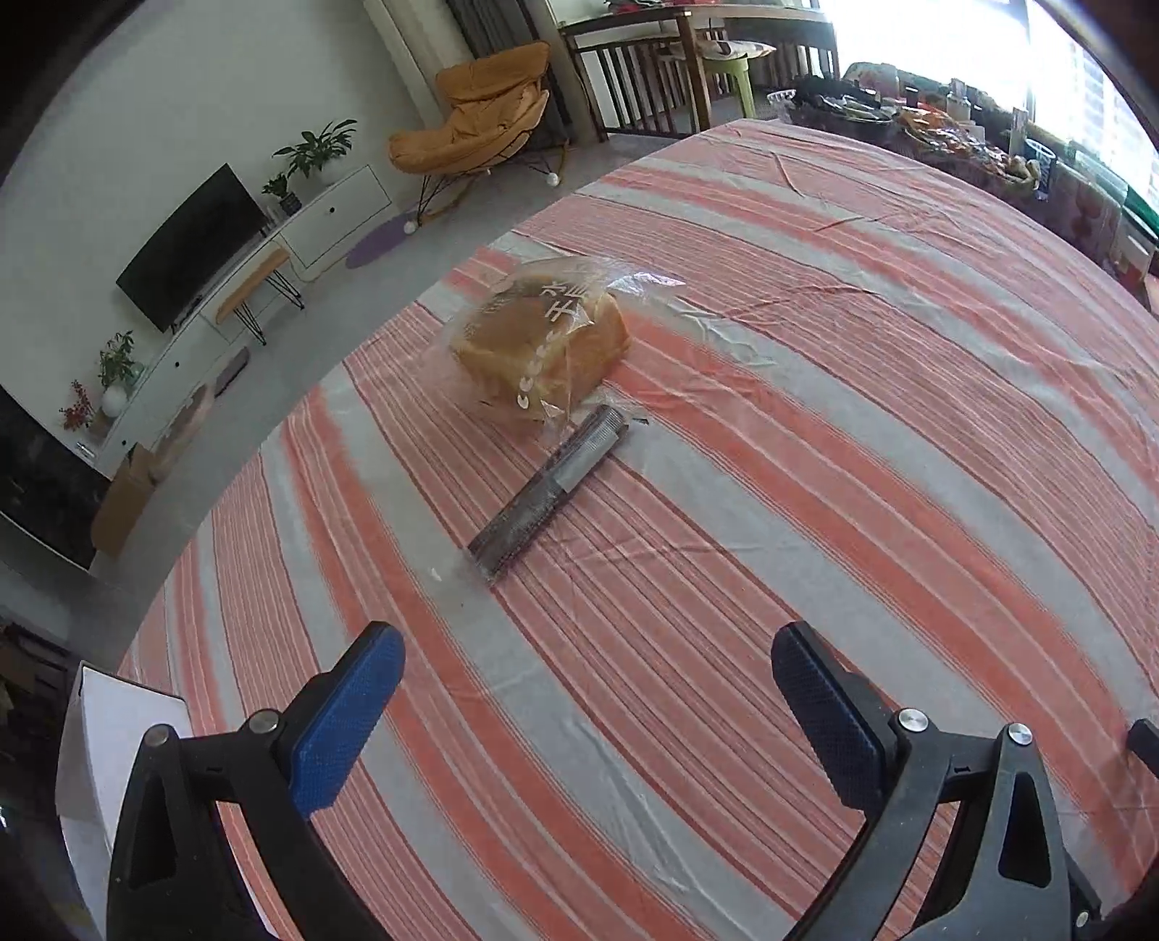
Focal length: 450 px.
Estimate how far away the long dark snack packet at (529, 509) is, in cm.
20.4
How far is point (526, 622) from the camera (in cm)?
18.3
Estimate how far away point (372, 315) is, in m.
1.434
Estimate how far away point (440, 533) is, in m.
0.217
